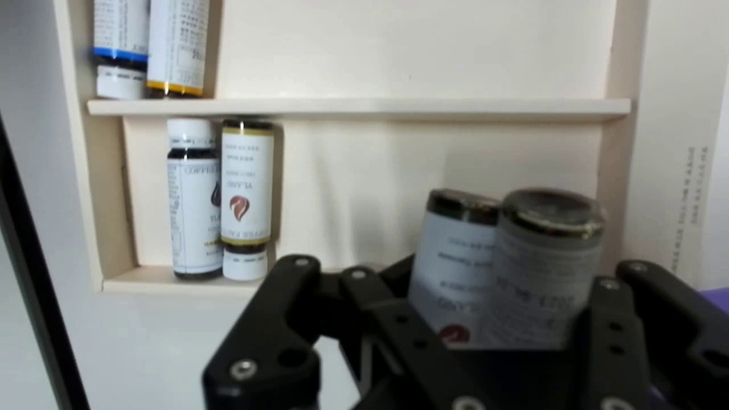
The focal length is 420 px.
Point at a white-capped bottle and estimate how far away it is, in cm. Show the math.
Location: (193, 163)
Edge pixels: (191, 119), (197, 278)
Apparent size = sqrt((197 - 191)**2 + (278 - 119)**2) = 159 px
Actual size ~ 7.8 cm
Depth = focal length * actual size / apparent size = 420 * 7.8 / 159 = 20.6 cm
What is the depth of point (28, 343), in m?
0.239
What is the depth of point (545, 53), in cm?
19.9
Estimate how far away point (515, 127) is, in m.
0.203
